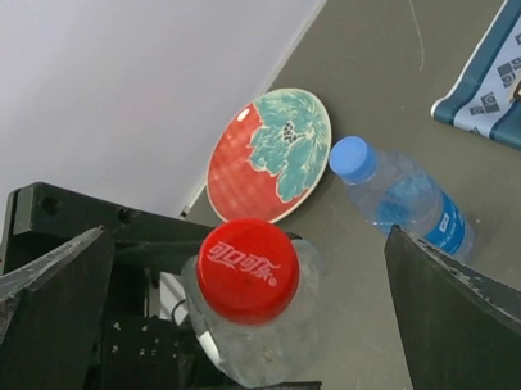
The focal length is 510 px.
Suppose a camera move to centre the bottle seen at (392, 190) is too small. Which side of centre will the bottle seen at (392, 190) still be on, right or left?
Right.
To wedge a folded napkin into the gap between the bottle seen at (392, 190) and the red cap seen at (249, 262), which side of the red cap seen at (249, 262) should it go against, from the camera's view: right or left?
Right.
If the bottle seen at (392, 190) and the red cap seen at (249, 262) were towed in a line straight toward the camera, would the red cap seen at (249, 262) be in front?
Yes.
If you crop this photo from the top edge downward, is the blue cap seen at (354, 162) the last of the two to be cut away, compared with the red cap seen at (249, 262)?
No.
Suppose this photo were printed on window glass so it reads correctly from indoors. Seen from indoors, is the blue cap seen at (354, 162) to the right or left of the red cap seen at (249, 262)?
Right.
Suppose the bottle seen at (392, 190) and the red cap seen at (249, 262) traded spots. Would the bottle seen at (392, 190) then be farther from the camera than the red cap seen at (249, 262)?
No.
